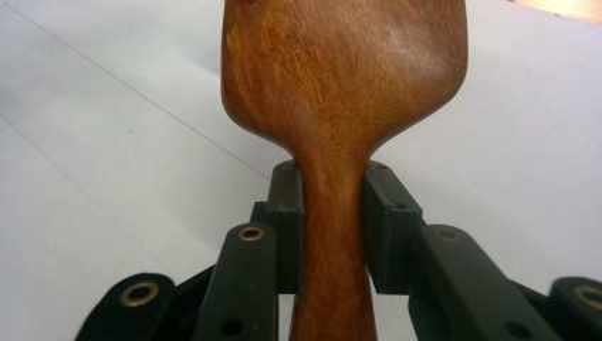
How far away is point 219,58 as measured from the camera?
0.305 meters

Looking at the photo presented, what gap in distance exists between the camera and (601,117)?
0.780ft

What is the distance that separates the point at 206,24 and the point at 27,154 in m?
0.208

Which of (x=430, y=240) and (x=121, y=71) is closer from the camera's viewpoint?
(x=430, y=240)

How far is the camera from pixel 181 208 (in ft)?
0.743

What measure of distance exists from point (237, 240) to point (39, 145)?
29.4 centimetres

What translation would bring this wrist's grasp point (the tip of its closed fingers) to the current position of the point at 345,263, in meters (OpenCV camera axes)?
(0.003, 0.018, -0.030)

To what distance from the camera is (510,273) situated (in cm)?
18.7

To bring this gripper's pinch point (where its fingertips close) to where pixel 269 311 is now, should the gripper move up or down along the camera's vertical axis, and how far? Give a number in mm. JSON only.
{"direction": "down", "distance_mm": 16}

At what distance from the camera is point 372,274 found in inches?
3.16

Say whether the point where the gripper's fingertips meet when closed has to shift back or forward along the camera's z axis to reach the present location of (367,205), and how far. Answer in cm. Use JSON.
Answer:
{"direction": "back", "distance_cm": 2.7}

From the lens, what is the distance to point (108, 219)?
22.6 centimetres

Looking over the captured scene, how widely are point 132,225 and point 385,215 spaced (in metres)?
0.209

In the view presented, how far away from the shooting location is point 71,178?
247 mm

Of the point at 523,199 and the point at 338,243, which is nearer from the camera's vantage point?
the point at 338,243

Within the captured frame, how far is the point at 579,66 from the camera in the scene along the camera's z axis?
0.265 m

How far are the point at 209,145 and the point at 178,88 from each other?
0.078m

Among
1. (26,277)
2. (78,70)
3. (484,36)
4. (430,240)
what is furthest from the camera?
(78,70)

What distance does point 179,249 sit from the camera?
0.693 feet

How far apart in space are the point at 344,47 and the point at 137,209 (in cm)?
20.7

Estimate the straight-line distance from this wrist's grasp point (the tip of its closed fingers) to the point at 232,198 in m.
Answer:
0.130

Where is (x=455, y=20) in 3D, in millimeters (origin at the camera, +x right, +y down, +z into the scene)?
(44, -43, 87)

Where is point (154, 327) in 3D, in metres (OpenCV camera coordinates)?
(-0.025, 0.026, 0.052)

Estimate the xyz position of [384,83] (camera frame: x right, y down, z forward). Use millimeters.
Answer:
(23, -24, 86)

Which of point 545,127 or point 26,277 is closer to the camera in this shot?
point 26,277

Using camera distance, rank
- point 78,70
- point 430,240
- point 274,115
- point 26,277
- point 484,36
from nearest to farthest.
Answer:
1. point 430,240
2. point 274,115
3. point 26,277
4. point 484,36
5. point 78,70
